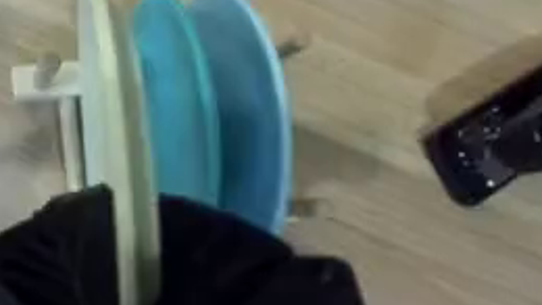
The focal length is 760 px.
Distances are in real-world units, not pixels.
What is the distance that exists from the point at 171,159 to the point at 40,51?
112 millimetres

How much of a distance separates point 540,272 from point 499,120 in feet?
0.28

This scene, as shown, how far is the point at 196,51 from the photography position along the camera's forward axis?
0.25 metres

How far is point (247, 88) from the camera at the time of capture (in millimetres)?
261

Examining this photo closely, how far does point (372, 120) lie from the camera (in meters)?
0.40

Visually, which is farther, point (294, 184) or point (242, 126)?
point (294, 184)

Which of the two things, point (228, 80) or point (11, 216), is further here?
point (11, 216)

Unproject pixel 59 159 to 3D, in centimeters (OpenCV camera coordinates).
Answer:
(-9.7, 0.3, 34.2)

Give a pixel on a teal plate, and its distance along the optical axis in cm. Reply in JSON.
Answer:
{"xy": [178, 105], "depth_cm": 26.5}

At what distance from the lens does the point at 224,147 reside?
0.27 meters

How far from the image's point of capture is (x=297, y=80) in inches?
15.18

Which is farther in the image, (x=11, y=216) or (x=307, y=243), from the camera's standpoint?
(x=307, y=243)

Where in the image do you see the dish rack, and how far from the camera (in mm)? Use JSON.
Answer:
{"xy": [44, 80], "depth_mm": 324}

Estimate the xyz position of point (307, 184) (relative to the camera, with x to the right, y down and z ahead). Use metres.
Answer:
(0.017, 0.016, 0.384)

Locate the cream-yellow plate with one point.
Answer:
(101, 107)

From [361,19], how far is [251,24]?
147 millimetres

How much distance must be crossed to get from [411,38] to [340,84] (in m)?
0.05

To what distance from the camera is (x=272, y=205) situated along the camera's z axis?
258 millimetres

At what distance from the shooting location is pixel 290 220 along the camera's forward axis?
379 millimetres

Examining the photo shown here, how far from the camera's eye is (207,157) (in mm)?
250
